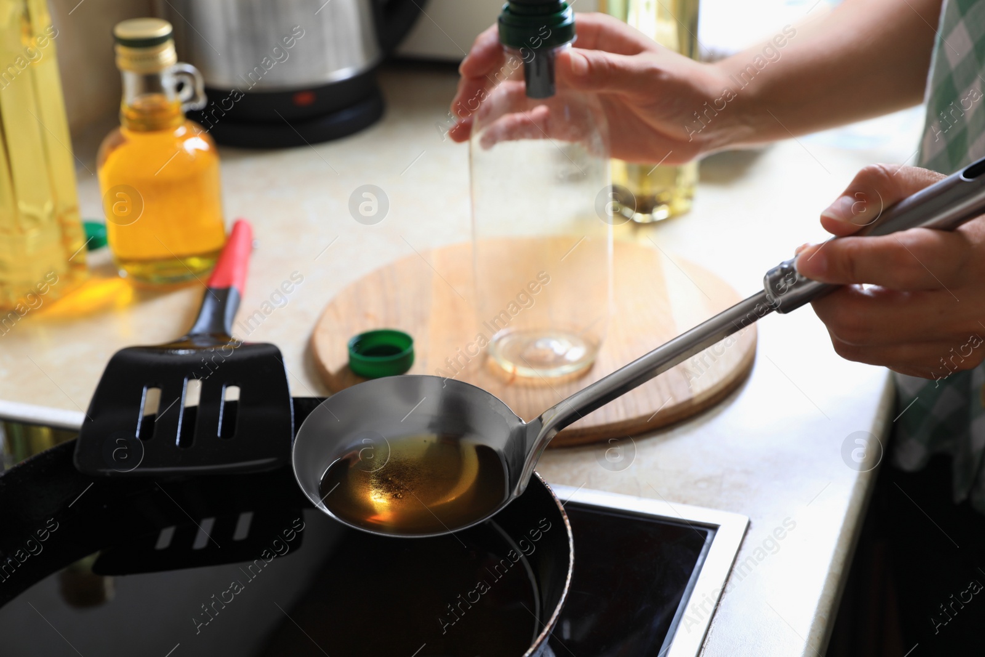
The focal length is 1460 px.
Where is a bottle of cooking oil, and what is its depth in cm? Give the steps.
Pixel: (159, 164)
Opposite edges: (147, 18), (168, 282)
Span in the image = √((168 - 147)² + (282 - 18)²) = 265 px
Actual span ≈ 17.0 cm
Distance from the camera = focal length × actual span / span in the image = 1460 × 17.0 / 265 = 93.7 cm
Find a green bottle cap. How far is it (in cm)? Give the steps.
Pixel: (380, 354)
Opposite edges: (349, 356), (413, 350)
Span in the image = √((413 - 349)² + (356 - 350)²) = 64 px
Actual span ≈ 3.8 cm
Distance from the camera = focal length × actual span / span in the image = 1460 × 3.8 / 64 = 86.7 cm
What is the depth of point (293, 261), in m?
0.990
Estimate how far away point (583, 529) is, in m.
0.730
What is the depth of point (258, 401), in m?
0.748
